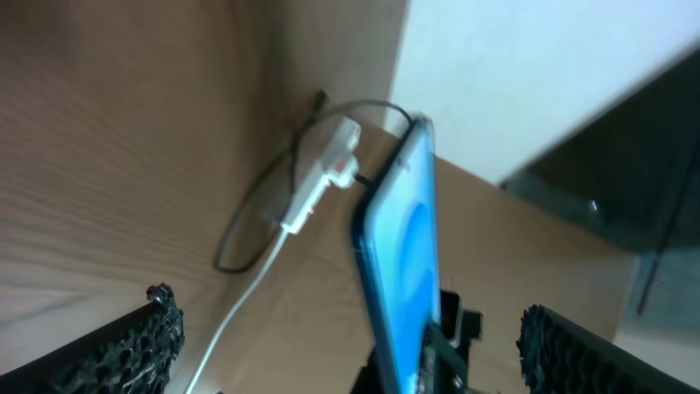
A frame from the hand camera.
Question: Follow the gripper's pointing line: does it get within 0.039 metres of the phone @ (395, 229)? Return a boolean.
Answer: True

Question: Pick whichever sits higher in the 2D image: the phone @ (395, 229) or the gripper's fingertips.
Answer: The phone @ (395, 229)

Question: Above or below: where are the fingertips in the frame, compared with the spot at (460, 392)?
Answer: Above

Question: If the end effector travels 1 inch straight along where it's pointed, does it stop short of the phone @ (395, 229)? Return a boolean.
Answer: True

